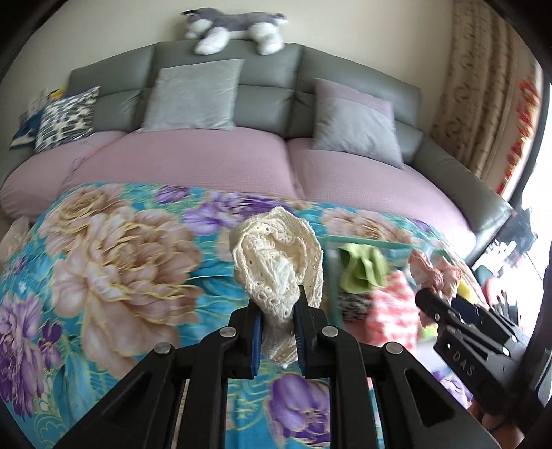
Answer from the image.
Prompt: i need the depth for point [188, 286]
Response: Its depth is about 10 inches.

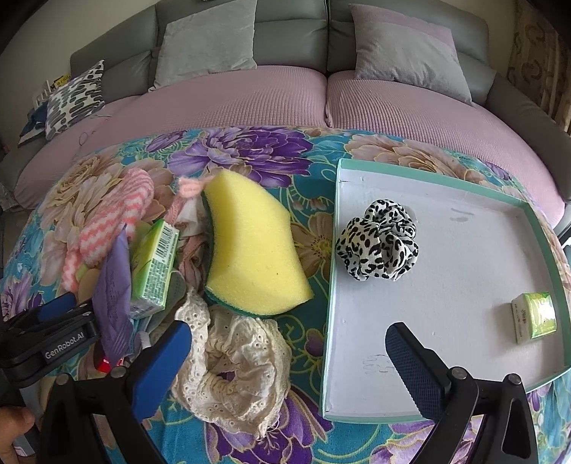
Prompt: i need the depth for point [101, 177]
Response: Its depth is about 12 inches.

